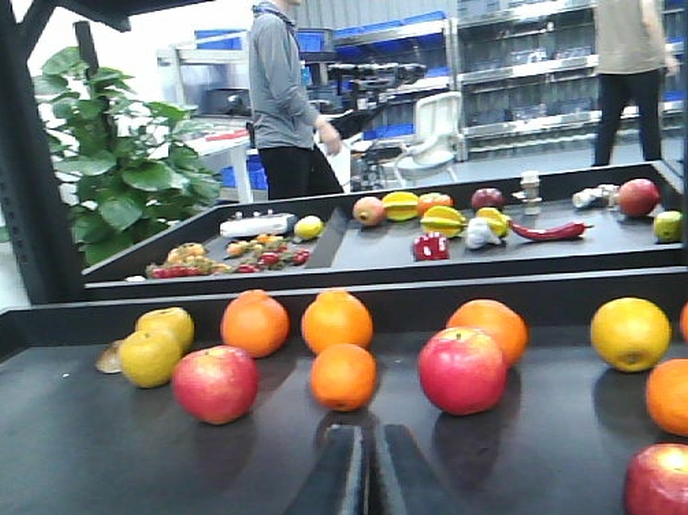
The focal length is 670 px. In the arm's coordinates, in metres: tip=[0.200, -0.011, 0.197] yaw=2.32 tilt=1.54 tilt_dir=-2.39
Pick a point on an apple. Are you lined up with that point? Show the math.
Apple: at (680, 485)
Going straight down, the gripper lands: below the image
Error right in the image: about 0.203 m
Error up in the image: about 0.280 m
Image right, in the arm's axes = (cos(yaw), sin(yaw)) = (cos(2.32), sin(2.32)) = (-0.681, 0.732)
Image up, in the arm's axes = (-sin(yaw), cos(yaw)) = (-0.732, -0.681)
Move = error right * image right + error up * image up = 0.203 * (-0.681, 0.732) + 0.280 * (-0.732, -0.681) = (-0.343, -0.042) m
Target = tip + move = (0.200, -0.011) + (-0.343, -0.042) = (-0.143, -0.053) m
Length of the move = sqrt((-0.343)^2 + (-0.042)^2) = 0.346 m
Lined up (within 0.02 m)? 0.346 >= 0.02, so no
